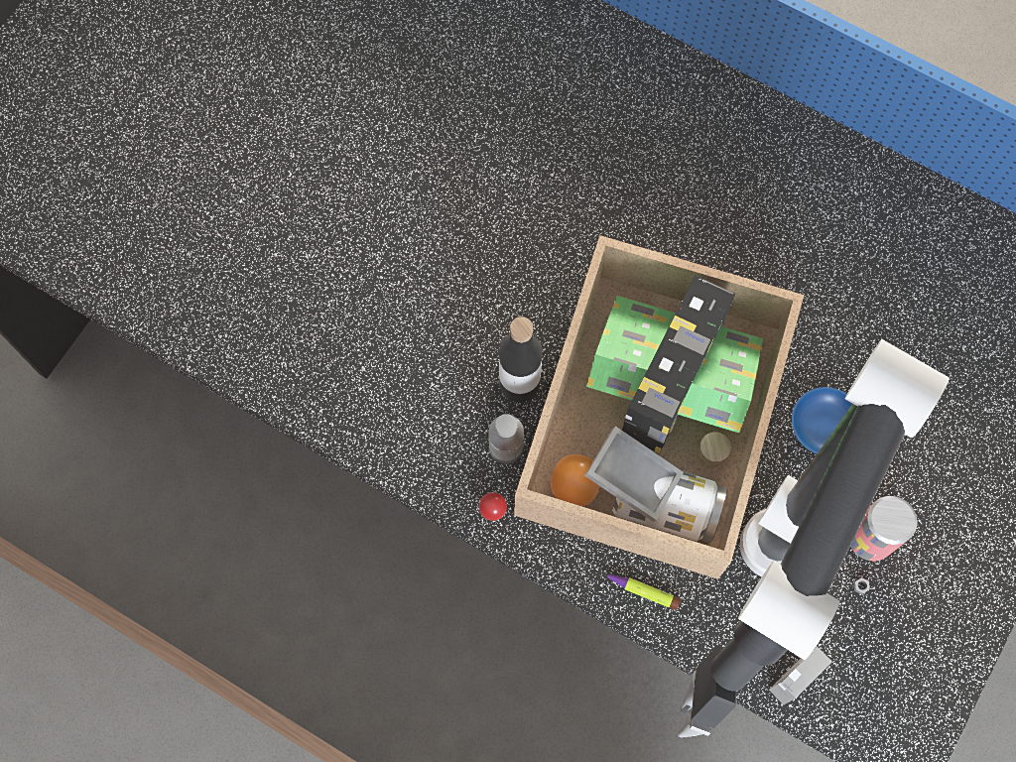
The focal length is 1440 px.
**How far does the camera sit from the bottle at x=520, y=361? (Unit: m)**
1.95 m

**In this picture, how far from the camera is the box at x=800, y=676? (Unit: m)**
1.89 m

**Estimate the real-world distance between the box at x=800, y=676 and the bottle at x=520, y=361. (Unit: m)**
0.56 m

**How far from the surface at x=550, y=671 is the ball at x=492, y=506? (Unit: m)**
0.96 m

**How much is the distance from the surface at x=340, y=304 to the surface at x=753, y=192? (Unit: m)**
0.65 m

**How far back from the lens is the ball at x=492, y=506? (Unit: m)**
2.01 m

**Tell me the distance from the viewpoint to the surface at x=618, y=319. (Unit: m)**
2.05 m

